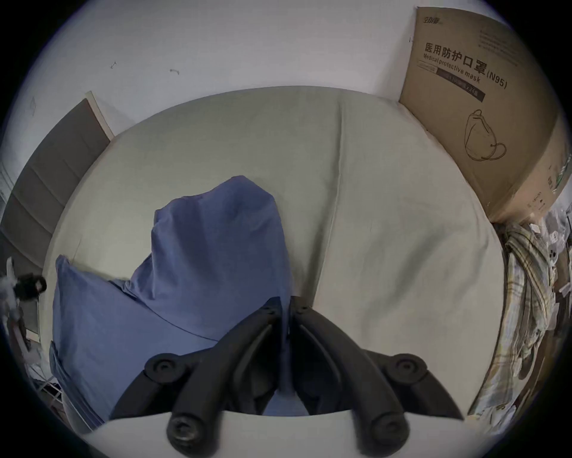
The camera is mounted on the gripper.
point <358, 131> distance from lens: 28.8 centimetres.
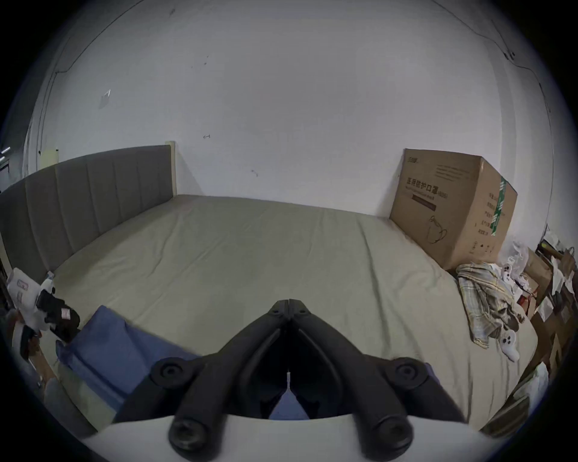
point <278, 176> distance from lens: 98.4 centimetres.
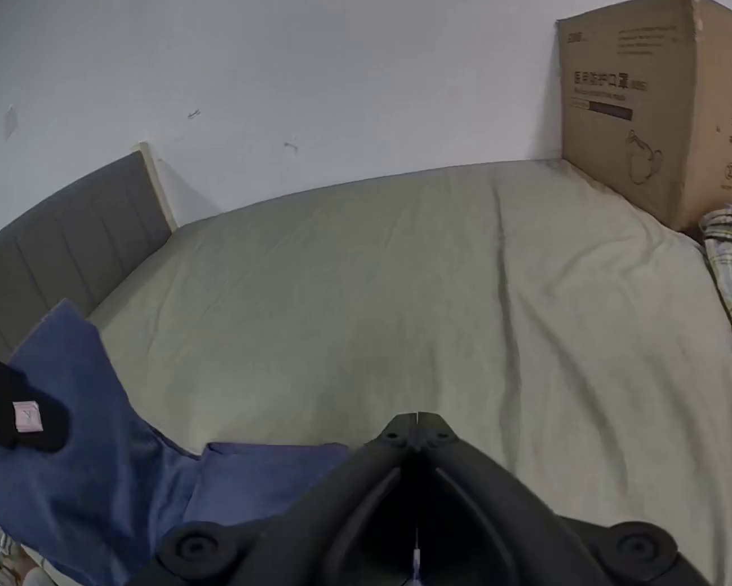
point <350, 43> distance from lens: 78.7 centimetres.
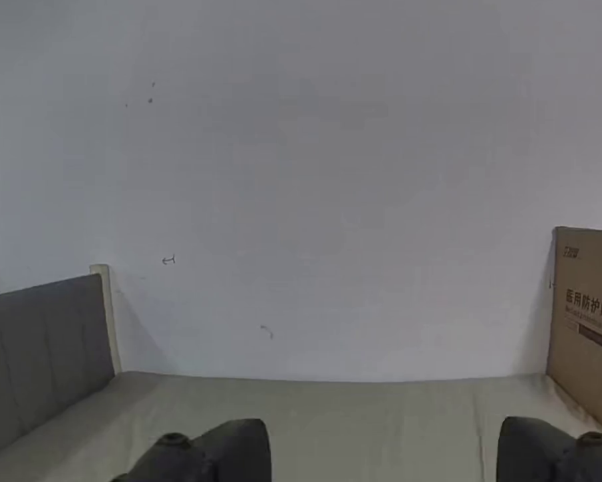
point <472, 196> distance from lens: 105.0 centimetres.
